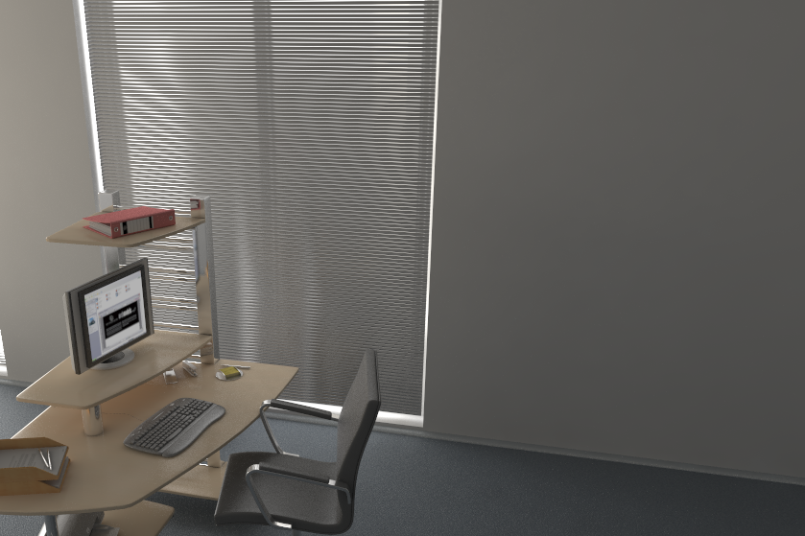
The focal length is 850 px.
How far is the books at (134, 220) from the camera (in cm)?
379.8
